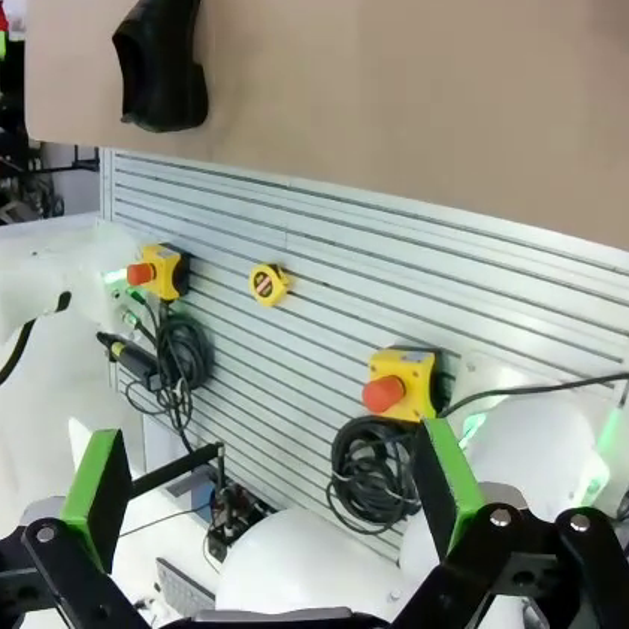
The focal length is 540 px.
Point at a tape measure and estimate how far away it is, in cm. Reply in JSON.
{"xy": [268, 278], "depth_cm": 78.5}
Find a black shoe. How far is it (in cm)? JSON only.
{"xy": [165, 84], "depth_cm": 56.9}
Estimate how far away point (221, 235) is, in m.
0.869
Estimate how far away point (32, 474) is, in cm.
214.6
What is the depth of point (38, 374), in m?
2.079
